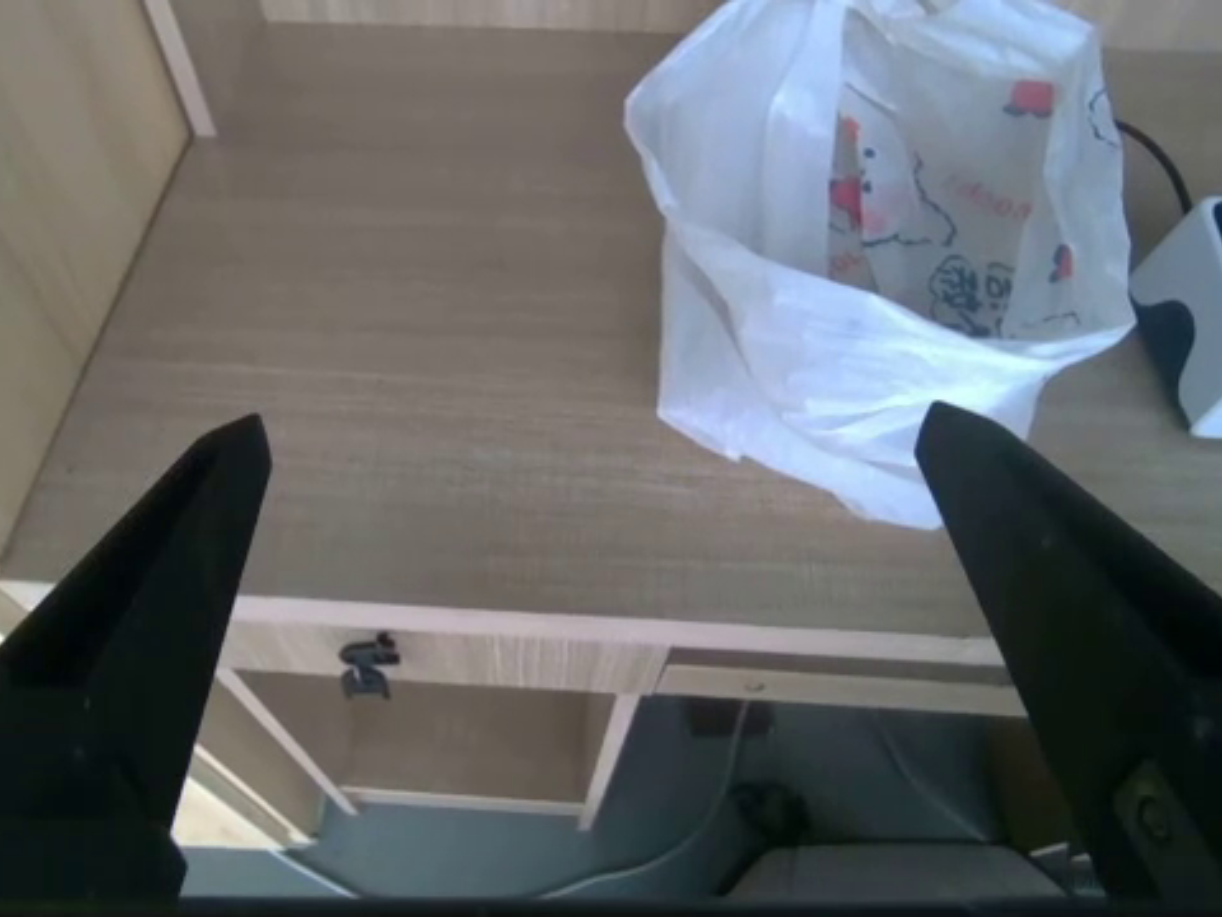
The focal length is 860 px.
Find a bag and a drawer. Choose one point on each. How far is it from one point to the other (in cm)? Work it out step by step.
Bag: pixel (877, 136), depth ≈ 49.9 cm
Drawer: pixel (492, 661), depth ≈ 45.6 cm
Difference in the image plane ≈ 37.6 cm
Depth difference = 49.9 − 45.6 = 4.3 cm
Distance = √(difference in the image plane² + depth difference²) = √(37.6² + 4.3²) = 37.8 cm
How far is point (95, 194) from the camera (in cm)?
44.0
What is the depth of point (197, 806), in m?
0.718
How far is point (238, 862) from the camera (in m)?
0.946
